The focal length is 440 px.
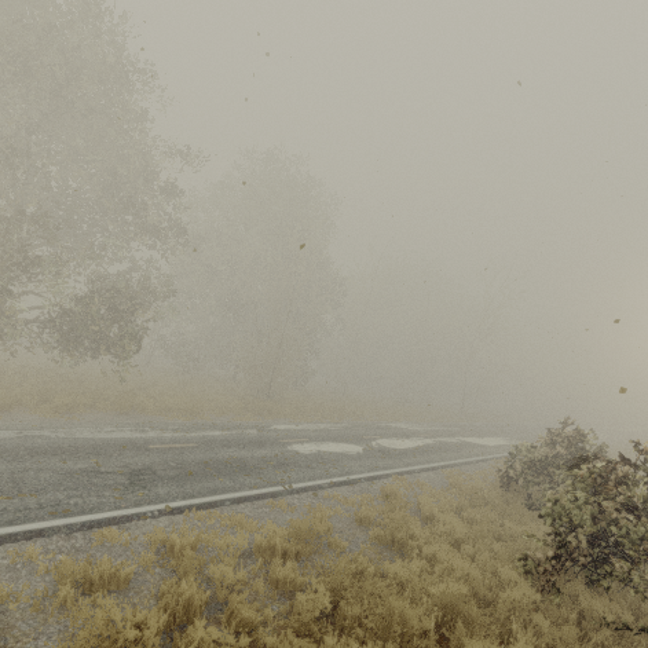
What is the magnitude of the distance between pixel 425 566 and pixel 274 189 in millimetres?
27547

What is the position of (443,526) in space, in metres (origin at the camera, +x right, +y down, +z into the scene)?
(2.76, 4.71, 10.05)

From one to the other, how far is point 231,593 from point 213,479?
466cm

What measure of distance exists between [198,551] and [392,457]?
34.3 feet

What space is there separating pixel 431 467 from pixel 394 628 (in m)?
11.3

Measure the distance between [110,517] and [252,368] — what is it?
18088mm

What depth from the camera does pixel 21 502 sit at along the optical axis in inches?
287

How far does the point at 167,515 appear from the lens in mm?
8166

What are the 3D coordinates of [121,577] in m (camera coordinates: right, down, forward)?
(-2.70, 3.39, 5.68)

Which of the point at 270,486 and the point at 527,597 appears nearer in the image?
the point at 527,597

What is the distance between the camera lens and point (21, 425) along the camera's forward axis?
12.1 metres

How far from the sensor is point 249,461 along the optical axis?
1226cm

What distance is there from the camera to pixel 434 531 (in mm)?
9347

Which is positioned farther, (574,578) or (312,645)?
(574,578)

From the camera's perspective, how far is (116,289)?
1707 cm

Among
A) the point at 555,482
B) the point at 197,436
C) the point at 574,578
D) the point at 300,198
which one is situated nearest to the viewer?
the point at 574,578

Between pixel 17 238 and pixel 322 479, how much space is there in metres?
14.0

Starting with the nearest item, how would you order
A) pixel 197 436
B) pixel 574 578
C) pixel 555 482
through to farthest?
pixel 574 578, pixel 555 482, pixel 197 436

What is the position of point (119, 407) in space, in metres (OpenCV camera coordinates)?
(-8.08, 3.35, 17.03)

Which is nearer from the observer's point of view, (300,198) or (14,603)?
(14,603)

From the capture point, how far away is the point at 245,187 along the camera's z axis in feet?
100

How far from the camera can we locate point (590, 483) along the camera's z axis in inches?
309

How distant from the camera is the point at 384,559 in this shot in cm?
811
